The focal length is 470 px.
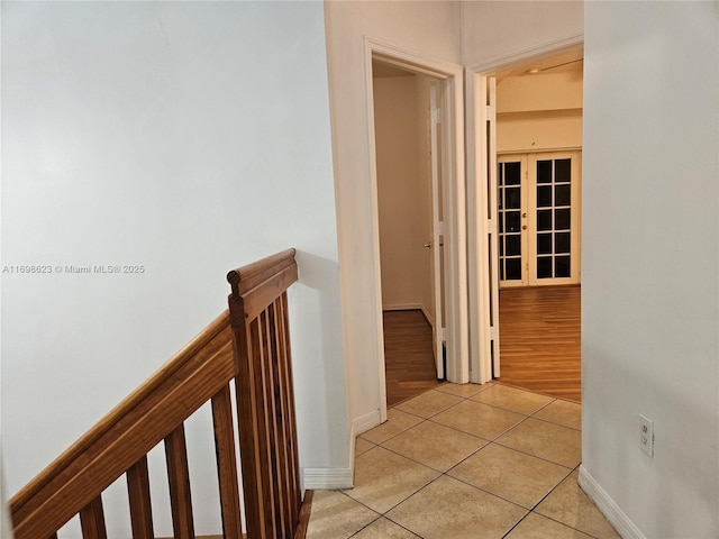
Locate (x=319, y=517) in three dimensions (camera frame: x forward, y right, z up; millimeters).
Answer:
(1978, -169, -1048)

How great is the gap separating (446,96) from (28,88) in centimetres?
233

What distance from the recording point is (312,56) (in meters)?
1.99

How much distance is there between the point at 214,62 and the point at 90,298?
4.01 feet

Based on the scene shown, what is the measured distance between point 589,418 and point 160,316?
1970mm

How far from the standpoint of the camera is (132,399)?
3.74 ft

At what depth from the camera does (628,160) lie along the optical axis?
1.61 m

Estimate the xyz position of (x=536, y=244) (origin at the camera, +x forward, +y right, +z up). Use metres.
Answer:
(7.26, 2.75, 0.39)

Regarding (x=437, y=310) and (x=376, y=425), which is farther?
(x=437, y=310)

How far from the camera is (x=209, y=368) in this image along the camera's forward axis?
119 centimetres

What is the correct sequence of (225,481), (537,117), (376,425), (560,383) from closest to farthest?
(225,481) → (376,425) → (560,383) → (537,117)

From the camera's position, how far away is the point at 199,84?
204 cm

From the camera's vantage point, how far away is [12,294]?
220 cm

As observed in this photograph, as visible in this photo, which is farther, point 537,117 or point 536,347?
point 537,117

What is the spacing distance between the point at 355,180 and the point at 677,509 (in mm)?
1940

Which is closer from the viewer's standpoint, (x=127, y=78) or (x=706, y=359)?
(x=706, y=359)

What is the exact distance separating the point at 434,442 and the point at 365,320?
0.76 m

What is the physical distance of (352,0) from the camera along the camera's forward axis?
8.08ft

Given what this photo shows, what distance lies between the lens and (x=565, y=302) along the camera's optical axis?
5926 mm

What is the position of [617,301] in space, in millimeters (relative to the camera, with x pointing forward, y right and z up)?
(1723, 950, -118)

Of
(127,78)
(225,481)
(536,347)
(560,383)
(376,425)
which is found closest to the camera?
(225,481)

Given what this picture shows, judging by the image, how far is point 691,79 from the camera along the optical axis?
1.28 m

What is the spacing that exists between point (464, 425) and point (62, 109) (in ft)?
8.63
